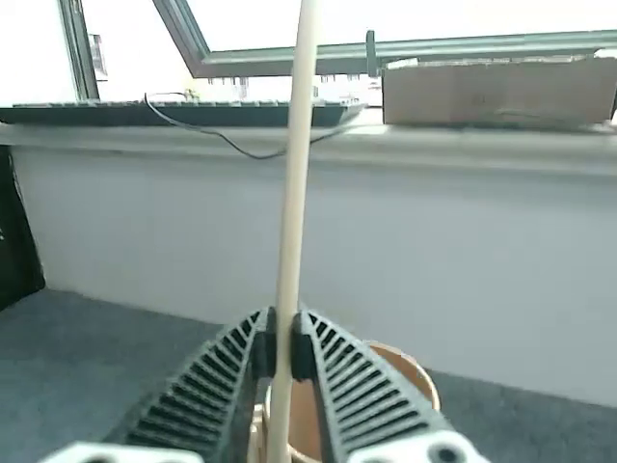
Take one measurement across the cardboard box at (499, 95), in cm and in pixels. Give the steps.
True span: about 4.5 cm
Edge pixels: (499, 60), (500, 119)
Apparent span = sqrt((500 - 499)^2 + (119 - 60)^2) = 59 px
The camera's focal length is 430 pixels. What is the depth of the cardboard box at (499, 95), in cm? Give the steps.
Depth = focal length * true span / apparent span = 430 * 4.5 / 59 = 32.8 cm
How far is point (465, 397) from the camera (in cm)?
45.0
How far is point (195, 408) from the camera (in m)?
0.085
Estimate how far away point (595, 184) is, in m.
0.344
